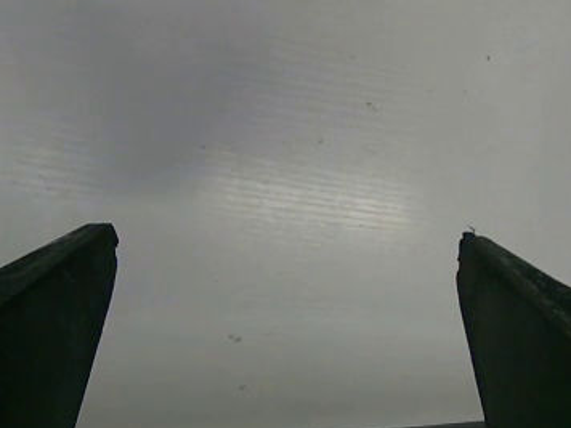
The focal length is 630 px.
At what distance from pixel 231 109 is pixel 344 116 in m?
0.064

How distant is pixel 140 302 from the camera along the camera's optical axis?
35.0cm

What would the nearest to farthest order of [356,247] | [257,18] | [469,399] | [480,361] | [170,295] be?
[480,361] → [257,18] → [170,295] → [356,247] → [469,399]

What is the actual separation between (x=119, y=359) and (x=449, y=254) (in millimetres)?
216

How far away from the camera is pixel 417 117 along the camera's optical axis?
0.358 meters

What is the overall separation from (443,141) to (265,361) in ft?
0.574

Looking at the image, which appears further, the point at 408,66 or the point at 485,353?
the point at 408,66

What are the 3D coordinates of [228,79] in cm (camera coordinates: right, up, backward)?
(-2.8, 6.6, -30.8)

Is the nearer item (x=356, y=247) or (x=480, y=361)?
(x=480, y=361)

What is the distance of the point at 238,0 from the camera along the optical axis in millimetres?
292

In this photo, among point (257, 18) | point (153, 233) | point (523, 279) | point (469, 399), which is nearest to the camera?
point (523, 279)

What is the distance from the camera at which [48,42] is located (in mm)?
272

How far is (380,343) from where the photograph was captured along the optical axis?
43.2 cm

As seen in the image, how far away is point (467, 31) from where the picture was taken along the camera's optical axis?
1.123 feet

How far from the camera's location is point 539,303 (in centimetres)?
9.6

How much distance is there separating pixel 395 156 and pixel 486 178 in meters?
0.073

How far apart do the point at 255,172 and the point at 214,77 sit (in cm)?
5.8

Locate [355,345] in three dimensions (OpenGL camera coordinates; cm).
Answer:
(4.7, -8.7, -42.4)

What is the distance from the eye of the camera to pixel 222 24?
0.294 metres

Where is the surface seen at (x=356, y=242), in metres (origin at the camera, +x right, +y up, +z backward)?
(0.044, -0.017, -0.384)

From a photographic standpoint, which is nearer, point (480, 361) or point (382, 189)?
point (480, 361)

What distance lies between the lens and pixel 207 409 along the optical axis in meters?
0.404

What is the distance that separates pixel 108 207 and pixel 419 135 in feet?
0.584
